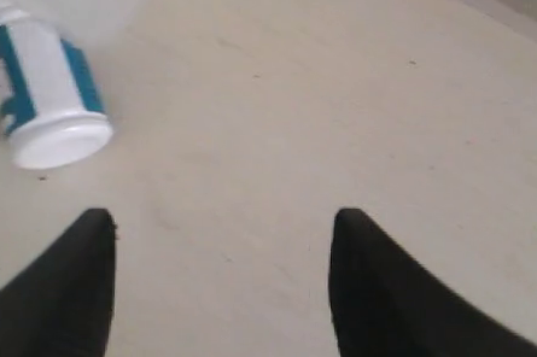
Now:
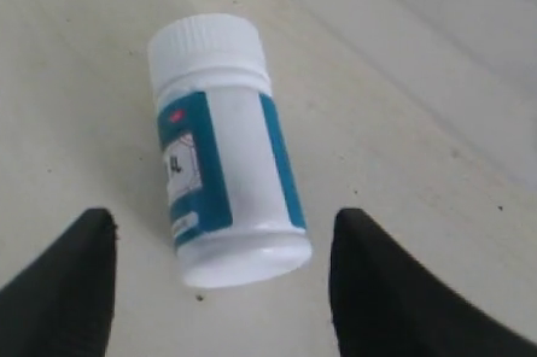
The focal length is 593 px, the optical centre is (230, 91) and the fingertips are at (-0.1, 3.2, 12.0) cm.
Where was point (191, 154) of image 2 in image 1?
[4, 73]
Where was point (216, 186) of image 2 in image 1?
[23, 92]
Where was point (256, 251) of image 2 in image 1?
[60, 132]
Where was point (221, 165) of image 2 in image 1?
[26, 77]
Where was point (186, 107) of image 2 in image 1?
out of view
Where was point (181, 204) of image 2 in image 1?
[2, 109]
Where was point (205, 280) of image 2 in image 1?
[33, 161]
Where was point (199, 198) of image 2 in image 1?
[13, 103]
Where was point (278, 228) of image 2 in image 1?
[74, 114]
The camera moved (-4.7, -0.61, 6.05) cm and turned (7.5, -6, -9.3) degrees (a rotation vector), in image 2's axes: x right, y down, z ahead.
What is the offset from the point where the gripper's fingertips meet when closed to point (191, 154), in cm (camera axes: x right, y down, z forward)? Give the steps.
In image 1: (4, 73)
Lens distortion: small
Without the rotation = (4, 73) rotated by (-7.5, 6, 9.3) degrees = (72, 120)
Disparity in x = 72 − 191 = -119 px
Pixels from centre = 72 − 230 = -158 px
Depth = (focal length × move right − pixels from centre × move ahead) ÷ disparity = (593 × (-4.7) − (-158) × 6.05) ÷ (-119) = (-2787.1 − (-955.9)) ÷ (-119) = -1831.2 ÷ (-119) = 15.4 cm
Right of the camera = (x − centre x) × depth ÷ focal length = (191 − 230) × 15.4 ÷ 593 = -1.0 cm
Down from the camera = (y − centre y) × depth ÷ focal length = (154 − 91) × 15.4 ÷ 593 = 1.6 cm
Offset = (right, down, depth) − fingertips = (-1.0, 1.6, 15.4) − (-0.1, 3.2, 12.0) = (-0.9, -1.6, 3.4) cm
Is that point where the fingertips would close? no
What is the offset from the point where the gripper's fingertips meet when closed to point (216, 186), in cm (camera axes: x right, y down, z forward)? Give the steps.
In image 1: (23, 92)
Lens distortion: small
Without the rotation = (23, 92) rotated by (-7.5, 6, 9.3) degrees = (86, 141)
Disparity in x = 86 − 216 = -130 px
Pixels from centre = 86 − 230 = -144 px
Depth = (focal length × move right − pixels from centre × move ahead) ÷ disparity = (593 × (-4.7) − (-144) × 6.05) ÷ (-130) = (-2787.1 − (-871.2)) ÷ (-130) = -1915.9 ÷ (-130) = 14.7 cm
Right of the camera = (x − centre x) × depth ÷ focal length = (216 − 230) × 14.7 ÷ 593 = -0.3 cm
Down from the camera = (y − centre y) × depth ÷ focal length = (186 − 91) × 14.7 ÷ 593 = 2.4 cm
Offset = (right, down, depth) − fingertips = (-0.3, 2.4, 14.7) − (-0.1, 3.2, 12.0) = (-0.2, -0.8, 2.7) cm
Is that point where the fingertips would close? no
